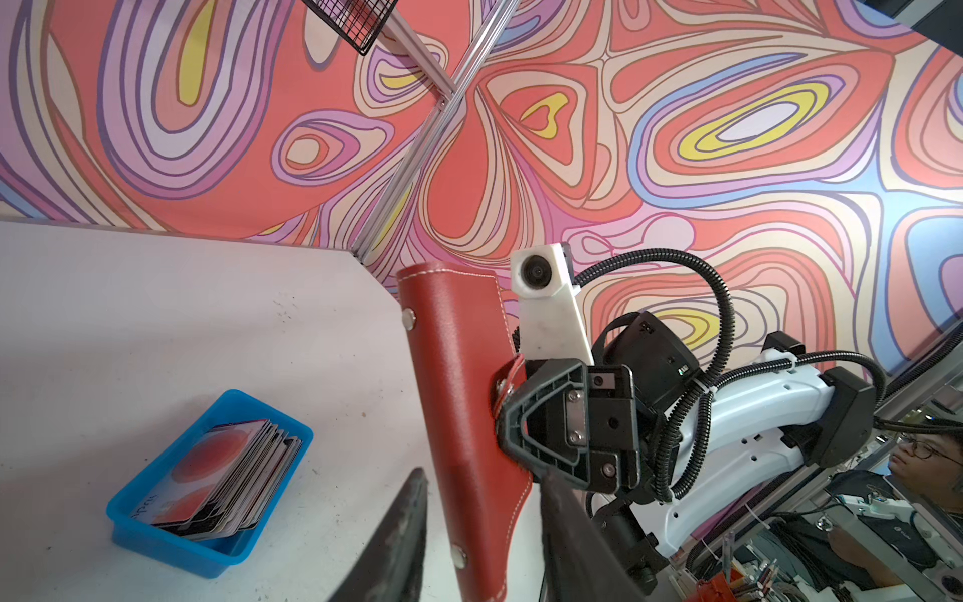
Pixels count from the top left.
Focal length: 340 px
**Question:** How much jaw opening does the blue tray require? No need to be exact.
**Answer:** 95 mm

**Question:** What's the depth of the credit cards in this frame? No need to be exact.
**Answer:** 277 mm

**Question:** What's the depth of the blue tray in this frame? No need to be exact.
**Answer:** 242 mm

